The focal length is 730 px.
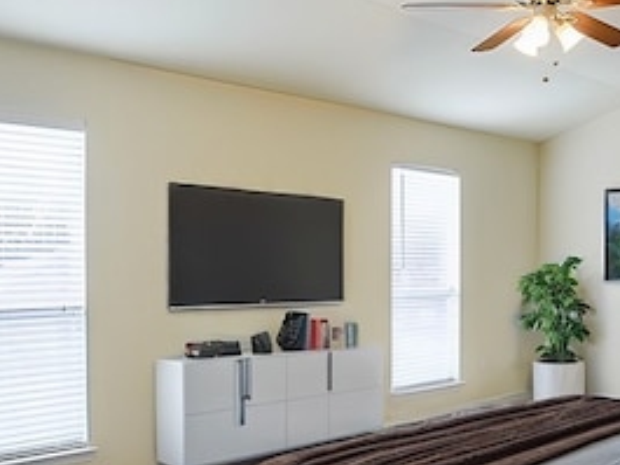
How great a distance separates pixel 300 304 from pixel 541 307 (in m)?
2.34

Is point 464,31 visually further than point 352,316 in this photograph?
No

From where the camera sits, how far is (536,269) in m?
6.87

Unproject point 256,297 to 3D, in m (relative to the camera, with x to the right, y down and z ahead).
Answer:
(-0.33, 0.46, 5.22)

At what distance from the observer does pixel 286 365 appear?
16.2 feet

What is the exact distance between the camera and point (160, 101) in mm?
4963

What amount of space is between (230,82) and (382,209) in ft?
5.01

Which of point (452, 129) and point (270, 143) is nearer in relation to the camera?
point (270, 143)

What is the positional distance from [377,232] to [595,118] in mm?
2399

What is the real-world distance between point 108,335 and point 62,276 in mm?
422

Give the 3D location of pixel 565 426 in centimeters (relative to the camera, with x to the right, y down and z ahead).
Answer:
(106, 81, 288)

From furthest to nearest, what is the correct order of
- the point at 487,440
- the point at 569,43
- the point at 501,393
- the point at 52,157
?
1. the point at 501,393
2. the point at 52,157
3. the point at 569,43
4. the point at 487,440

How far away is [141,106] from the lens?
489cm

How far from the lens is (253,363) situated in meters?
4.81

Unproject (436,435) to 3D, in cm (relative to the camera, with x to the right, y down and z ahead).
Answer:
(50, 81, 284)

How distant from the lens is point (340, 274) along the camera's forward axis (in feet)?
18.5

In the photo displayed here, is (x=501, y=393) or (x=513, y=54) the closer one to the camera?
(x=513, y=54)

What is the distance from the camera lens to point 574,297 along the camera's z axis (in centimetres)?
634

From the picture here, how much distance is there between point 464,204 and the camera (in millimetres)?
6457

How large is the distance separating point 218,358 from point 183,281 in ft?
1.82

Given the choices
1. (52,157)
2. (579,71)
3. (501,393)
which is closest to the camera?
(52,157)

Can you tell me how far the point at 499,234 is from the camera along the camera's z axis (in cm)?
670

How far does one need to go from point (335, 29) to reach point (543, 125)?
109 inches
